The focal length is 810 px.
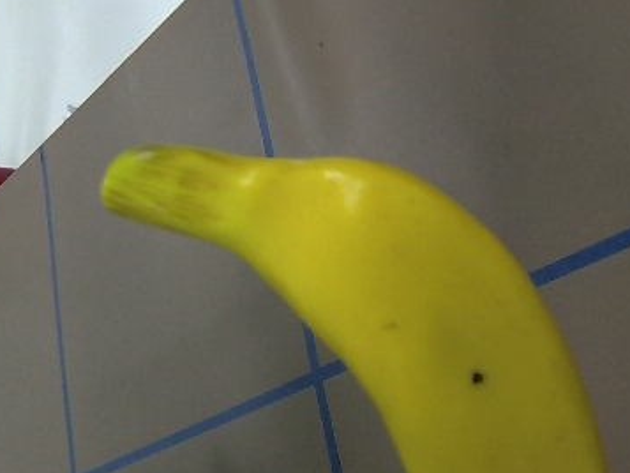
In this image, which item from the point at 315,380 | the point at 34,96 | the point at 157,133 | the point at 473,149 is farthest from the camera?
the point at 34,96

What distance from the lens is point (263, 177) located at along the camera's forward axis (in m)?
0.135

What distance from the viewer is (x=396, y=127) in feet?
1.941

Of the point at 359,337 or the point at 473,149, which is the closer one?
the point at 359,337

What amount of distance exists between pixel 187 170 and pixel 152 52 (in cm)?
75.4

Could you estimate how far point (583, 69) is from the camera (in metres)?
0.477

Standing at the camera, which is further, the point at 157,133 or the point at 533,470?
the point at 157,133

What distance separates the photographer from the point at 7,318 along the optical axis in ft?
3.525

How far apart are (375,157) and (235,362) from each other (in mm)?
230

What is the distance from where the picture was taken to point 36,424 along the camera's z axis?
99.5 centimetres

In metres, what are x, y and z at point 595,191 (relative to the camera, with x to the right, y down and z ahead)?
(0.165, -0.026, 0.467)

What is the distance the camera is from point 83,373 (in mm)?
918

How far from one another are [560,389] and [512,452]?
13mm

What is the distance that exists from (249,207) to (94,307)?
2.669ft

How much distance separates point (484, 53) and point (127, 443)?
53.8 centimetres

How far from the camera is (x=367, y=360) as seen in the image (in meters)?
0.128

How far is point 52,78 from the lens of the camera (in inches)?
50.53

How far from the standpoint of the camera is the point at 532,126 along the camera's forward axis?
0.503m

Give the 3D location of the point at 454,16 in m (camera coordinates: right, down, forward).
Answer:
(0.097, -0.154, 0.554)

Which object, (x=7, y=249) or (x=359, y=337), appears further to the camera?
(x=7, y=249)

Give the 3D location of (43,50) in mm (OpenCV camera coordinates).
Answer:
(-426, -295, 1314)

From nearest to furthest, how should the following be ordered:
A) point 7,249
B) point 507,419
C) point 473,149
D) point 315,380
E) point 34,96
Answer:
1. point 507,419
2. point 473,149
3. point 315,380
4. point 7,249
5. point 34,96

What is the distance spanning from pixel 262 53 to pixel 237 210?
0.604 m
